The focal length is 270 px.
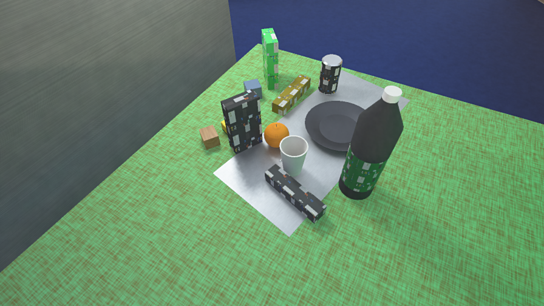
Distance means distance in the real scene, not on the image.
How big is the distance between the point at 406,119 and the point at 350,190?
1.212 feet

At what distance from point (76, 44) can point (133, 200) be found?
42.3 centimetres

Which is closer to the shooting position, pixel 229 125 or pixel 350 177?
pixel 350 177

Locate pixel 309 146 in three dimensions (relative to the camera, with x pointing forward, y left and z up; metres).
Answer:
(0.815, -0.111, 0.021)

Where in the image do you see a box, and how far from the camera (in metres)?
(243,120), 0.720 metres

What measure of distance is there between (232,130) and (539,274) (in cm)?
75.6

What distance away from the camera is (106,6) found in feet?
2.374

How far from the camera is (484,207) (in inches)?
26.72

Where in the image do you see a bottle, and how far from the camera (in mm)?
(371, 145), 539 mm

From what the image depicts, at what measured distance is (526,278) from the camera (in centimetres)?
57.3

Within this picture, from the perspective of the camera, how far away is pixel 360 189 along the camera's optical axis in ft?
2.157

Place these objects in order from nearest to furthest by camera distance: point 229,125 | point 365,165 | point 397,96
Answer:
point 397,96
point 365,165
point 229,125

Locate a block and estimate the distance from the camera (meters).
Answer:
(209, 136), 0.793 meters

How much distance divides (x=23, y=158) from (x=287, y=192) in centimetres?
66.7

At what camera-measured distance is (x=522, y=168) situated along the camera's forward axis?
75.0cm

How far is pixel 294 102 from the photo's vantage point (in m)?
0.931

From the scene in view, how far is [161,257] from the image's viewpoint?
0.615 meters

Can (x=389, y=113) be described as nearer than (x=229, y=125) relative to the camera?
Yes

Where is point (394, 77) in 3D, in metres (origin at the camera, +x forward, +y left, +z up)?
(2.242, -1.004, 0.620)

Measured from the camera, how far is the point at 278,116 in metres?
0.898
